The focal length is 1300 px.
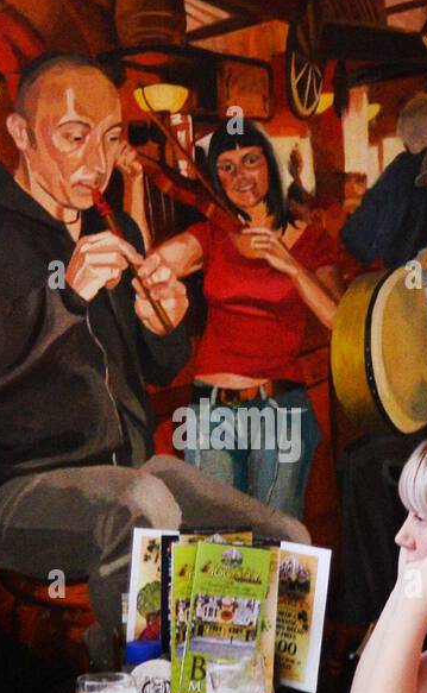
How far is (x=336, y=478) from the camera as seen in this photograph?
269 centimetres

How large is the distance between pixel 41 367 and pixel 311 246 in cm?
61

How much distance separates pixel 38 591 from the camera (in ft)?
8.77

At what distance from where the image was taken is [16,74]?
2749mm

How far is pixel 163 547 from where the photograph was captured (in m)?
2.64

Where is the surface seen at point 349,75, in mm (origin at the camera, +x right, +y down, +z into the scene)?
(279, -551, 2729)

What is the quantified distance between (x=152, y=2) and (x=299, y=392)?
85 cm

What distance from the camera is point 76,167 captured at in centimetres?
274

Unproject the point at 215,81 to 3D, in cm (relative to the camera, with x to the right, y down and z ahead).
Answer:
(1, -54, 274)

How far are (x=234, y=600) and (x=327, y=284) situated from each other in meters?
0.68

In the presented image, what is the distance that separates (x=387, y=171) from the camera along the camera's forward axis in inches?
107

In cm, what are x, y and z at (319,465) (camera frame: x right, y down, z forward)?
(22, 25, 269)

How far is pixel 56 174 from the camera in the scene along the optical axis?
9.00 ft

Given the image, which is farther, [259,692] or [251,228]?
[251,228]

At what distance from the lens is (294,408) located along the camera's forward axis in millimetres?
2702

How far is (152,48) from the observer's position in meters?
2.74

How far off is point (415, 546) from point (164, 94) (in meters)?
1.10

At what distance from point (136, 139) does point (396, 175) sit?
54 centimetres

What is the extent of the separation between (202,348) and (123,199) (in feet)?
1.15

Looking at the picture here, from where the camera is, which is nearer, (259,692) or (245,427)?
(259,692)
